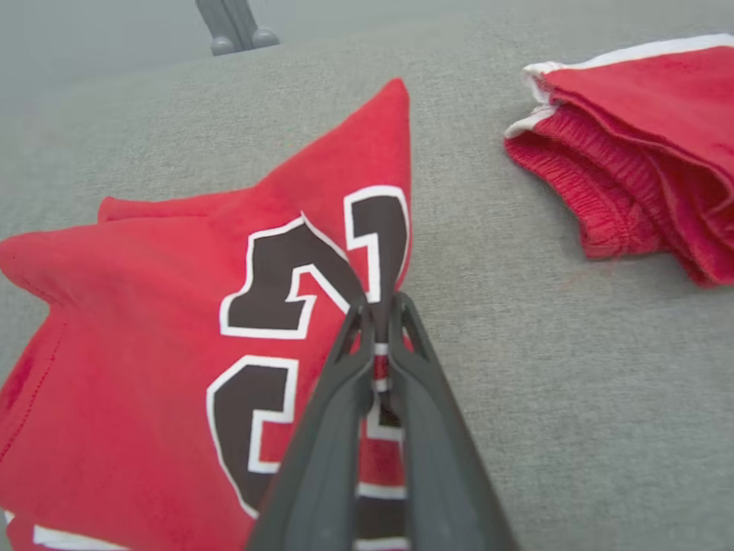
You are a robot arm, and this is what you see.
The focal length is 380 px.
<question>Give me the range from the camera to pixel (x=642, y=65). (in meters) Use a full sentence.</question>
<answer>Along the camera's viewing axis, pixel (x=642, y=65) is 0.200m out.</answer>
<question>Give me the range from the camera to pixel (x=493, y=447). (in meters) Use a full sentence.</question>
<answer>Along the camera's viewing axis, pixel (x=493, y=447) is 0.157m out.</answer>
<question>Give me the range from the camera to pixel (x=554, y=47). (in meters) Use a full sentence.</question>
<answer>Along the camera's viewing axis, pixel (x=554, y=47) is 0.270m out.</answer>
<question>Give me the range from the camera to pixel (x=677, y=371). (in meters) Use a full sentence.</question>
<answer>Along the camera's viewing axis, pixel (x=677, y=371) is 0.160m out.</answer>
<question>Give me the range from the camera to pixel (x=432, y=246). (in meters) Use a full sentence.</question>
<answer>Along the camera's viewing axis, pixel (x=432, y=246) is 0.199m out.</answer>
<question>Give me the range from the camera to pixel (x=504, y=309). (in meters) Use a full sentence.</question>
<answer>Along the camera's viewing axis, pixel (x=504, y=309) is 0.180m out.</answer>
